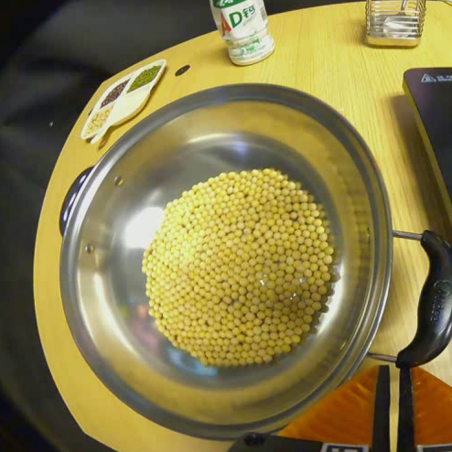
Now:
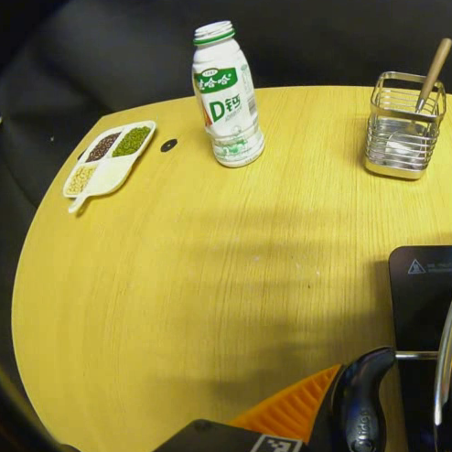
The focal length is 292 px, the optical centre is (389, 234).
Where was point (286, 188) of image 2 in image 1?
[303, 67]
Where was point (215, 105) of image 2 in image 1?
[234, 15]
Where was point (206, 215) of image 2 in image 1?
hidden
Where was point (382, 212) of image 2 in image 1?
[389, 69]
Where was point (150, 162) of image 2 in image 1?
[167, 85]
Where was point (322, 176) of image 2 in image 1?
[332, 56]
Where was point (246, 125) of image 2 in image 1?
[260, 28]
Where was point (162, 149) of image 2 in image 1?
[176, 74]
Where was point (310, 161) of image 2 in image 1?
[319, 49]
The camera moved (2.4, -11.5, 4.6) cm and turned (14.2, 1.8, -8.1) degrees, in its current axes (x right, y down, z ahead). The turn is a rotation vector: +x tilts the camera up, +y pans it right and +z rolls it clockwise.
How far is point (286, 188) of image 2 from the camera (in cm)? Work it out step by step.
Match in image 1: (303, 67)
Lens distortion: too large to triangulate
Estimated depth ≈ 31.0 cm
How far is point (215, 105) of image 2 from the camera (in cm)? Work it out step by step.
Match in image 1: (234, 15)
Lens distortion: too large to triangulate
Estimated depth ≈ 23.3 cm
